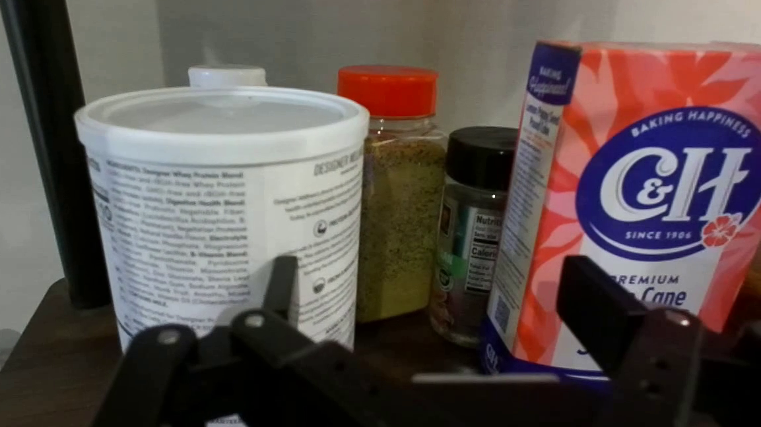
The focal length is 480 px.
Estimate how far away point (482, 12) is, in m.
0.45
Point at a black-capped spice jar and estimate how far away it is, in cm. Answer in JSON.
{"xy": [474, 233], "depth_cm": 25.0}
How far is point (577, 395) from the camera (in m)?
0.09
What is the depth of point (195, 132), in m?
0.14
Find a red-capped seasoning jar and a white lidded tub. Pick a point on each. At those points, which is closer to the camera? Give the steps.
Red-capped seasoning jar: pixel (401, 213), depth ≈ 27.0 cm
White lidded tub: pixel (227, 219), depth ≈ 14.5 cm
Comparison: 14.5 < 27.0
Closer to the camera: white lidded tub
